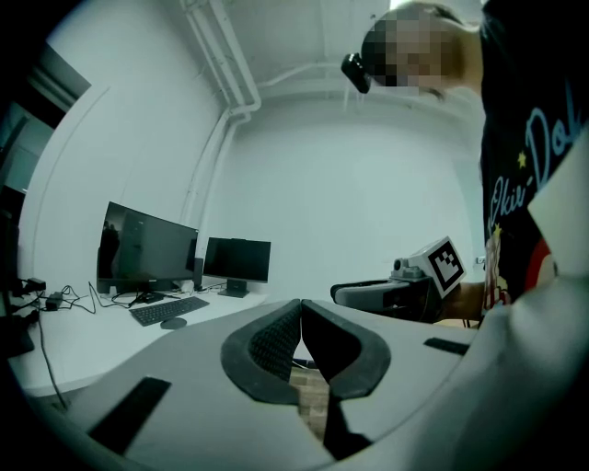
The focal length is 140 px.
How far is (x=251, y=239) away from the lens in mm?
1255

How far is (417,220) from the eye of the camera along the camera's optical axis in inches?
42.96

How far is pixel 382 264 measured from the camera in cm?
108.6

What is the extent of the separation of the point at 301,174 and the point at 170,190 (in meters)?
1.18

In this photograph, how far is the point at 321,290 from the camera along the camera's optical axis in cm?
111.9

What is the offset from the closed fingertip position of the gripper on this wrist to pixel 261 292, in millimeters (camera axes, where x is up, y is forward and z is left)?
(-449, 1043, 313)

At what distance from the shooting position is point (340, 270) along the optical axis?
3.700 ft

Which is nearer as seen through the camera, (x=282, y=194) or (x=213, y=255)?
(x=213, y=255)

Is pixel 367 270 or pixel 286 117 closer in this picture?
pixel 367 270

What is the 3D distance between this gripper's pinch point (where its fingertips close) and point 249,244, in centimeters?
103.5

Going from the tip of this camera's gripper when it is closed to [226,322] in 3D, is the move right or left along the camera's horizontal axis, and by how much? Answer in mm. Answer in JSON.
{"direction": "left", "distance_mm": 46}

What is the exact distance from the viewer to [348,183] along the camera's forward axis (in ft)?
4.14

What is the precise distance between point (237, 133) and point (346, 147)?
1.45 m

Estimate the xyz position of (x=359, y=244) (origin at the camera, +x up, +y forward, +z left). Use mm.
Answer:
(-79, 1149, -547)

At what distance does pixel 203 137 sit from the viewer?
106.9 cm

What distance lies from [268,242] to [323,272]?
52.6 cm

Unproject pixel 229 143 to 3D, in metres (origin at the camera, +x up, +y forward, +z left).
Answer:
(1.108, 1.394, 0.802)

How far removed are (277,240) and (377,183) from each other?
112.7cm

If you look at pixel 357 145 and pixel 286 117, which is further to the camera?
pixel 286 117

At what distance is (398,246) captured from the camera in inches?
42.79

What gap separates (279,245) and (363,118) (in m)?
1.96

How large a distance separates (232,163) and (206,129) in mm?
483

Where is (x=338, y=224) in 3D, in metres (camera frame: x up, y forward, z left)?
(0.091, 1.203, -0.370)

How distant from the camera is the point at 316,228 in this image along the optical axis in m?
1.22

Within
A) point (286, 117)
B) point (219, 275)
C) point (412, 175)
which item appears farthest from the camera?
point (286, 117)

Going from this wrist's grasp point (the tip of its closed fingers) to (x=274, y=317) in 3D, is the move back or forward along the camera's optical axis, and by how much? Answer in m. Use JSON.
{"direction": "back", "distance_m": 0.035}

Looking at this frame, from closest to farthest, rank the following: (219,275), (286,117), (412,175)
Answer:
1. (219,275)
2. (412,175)
3. (286,117)
